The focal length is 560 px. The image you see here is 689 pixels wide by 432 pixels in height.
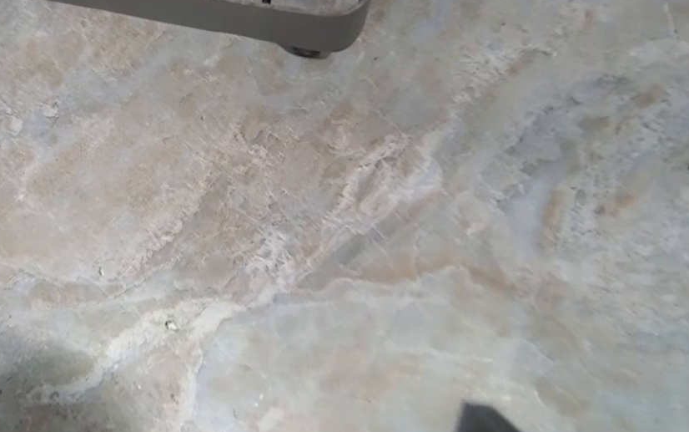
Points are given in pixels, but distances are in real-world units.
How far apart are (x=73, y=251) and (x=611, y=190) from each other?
0.196 m

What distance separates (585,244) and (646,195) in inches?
0.95

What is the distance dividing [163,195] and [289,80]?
0.210ft

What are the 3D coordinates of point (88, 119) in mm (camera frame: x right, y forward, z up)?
(-103, 207, 35)

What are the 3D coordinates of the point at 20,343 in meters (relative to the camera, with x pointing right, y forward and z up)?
(-0.132, 0.215, -0.050)

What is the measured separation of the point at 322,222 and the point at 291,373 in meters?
0.053

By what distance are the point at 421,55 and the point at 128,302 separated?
14.2 centimetres

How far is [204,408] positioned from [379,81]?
0.133 m

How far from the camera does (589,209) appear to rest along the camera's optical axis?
220mm

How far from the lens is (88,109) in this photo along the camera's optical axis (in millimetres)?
207

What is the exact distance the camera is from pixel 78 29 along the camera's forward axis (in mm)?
202

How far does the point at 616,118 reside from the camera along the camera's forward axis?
217mm

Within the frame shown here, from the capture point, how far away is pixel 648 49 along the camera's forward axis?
8.45 inches

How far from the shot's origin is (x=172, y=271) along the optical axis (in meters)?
0.215

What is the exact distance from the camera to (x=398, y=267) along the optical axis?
219 millimetres

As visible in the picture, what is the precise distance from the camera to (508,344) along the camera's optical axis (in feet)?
0.733

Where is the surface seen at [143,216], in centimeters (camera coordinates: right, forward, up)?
(-8.0, 21.3, -0.1)

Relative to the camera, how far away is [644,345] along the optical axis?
0.739 feet
